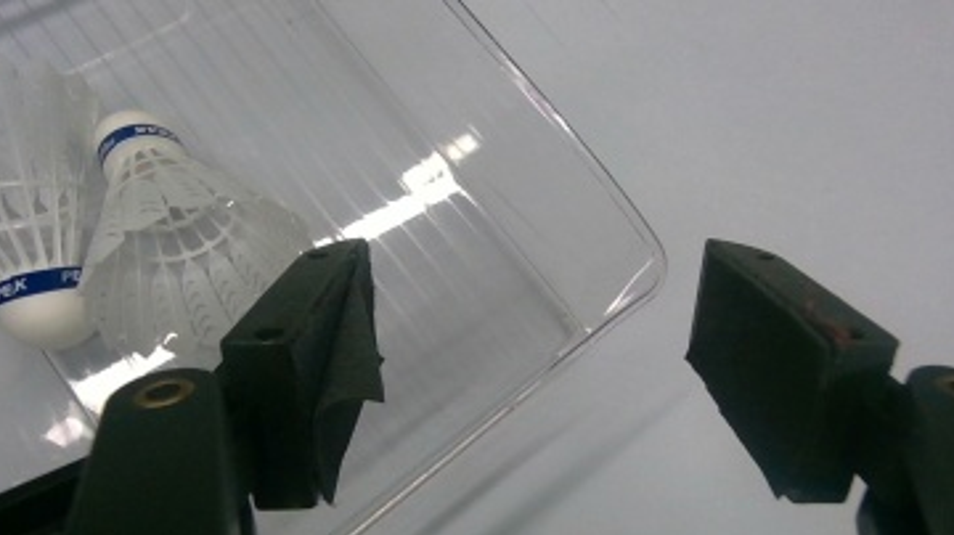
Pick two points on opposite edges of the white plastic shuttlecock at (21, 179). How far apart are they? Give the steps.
Real span ≈ 7.5 cm
Endpoints: (21, 72), (21, 337)
Span in pixels = 337 − 72 = 265 px
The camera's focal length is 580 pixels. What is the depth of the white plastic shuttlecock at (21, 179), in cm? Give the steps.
Depth = focal length × real span ÷ span in pixels = 580 × 7.5 ÷ 265 = 16.4 cm
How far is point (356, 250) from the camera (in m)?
0.10
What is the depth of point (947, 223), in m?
0.26
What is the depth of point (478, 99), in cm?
23.5
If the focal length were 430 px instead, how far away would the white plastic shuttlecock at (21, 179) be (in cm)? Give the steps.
Depth = focal length × real span ÷ span in pixels = 430 × 7.5 ÷ 265 = 12.2 cm
